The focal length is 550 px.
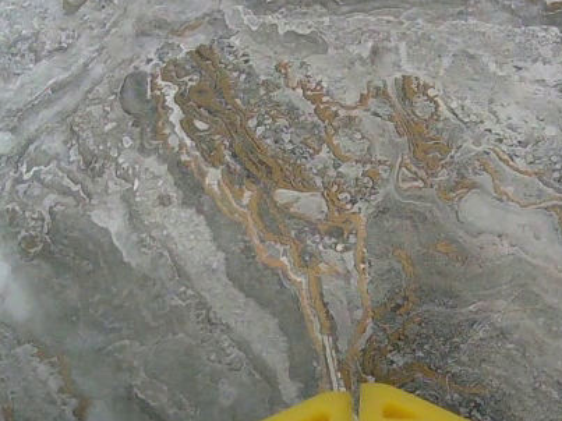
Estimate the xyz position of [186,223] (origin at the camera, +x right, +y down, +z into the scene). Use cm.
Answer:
(-2.8, 0.4, 16.8)

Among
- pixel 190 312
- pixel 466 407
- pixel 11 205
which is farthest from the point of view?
pixel 11 205

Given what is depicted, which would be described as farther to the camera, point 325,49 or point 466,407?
point 325,49

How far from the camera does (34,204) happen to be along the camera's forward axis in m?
0.181

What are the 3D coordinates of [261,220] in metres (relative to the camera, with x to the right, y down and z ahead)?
(-0.005, 0.003, 0.163)

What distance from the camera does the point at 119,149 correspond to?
0.178 m

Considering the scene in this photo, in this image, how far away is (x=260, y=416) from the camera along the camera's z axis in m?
0.152

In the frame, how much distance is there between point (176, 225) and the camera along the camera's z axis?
6.65 inches

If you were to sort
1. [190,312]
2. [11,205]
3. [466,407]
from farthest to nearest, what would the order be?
1. [11,205]
2. [190,312]
3. [466,407]

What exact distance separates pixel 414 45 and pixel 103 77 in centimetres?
10.1

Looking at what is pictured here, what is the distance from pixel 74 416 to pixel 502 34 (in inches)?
6.65

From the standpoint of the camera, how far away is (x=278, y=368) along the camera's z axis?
0.503 feet

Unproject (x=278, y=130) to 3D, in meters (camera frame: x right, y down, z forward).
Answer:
(-0.001, -0.025, 0.168)

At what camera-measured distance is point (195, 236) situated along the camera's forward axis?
0.167 meters

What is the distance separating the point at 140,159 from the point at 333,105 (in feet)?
0.206

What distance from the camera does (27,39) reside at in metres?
0.194

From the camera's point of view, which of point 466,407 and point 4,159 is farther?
point 4,159

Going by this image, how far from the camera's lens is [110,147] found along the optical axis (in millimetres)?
179

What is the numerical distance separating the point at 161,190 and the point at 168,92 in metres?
0.032

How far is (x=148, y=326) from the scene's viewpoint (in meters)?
0.164

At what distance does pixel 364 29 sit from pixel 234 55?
0.042 m

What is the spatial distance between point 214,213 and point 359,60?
65 mm

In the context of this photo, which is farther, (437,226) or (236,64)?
(236,64)
